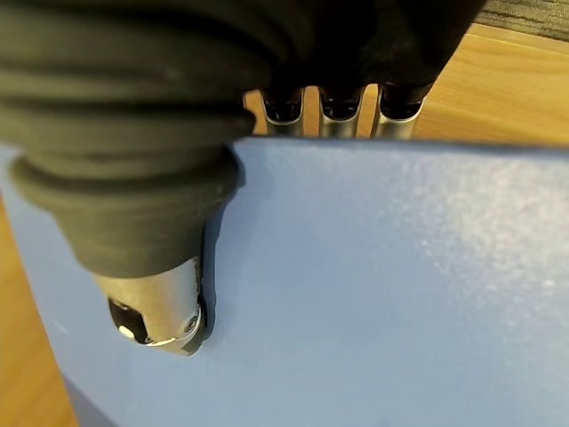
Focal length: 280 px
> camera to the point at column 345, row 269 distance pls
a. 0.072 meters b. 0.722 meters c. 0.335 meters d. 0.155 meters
a
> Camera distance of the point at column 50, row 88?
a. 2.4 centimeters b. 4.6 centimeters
b
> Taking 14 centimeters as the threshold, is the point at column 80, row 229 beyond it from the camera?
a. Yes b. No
b
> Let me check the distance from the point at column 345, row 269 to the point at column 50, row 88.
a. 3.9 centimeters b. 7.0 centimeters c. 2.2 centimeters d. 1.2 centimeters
b
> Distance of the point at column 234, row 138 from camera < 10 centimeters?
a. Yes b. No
a
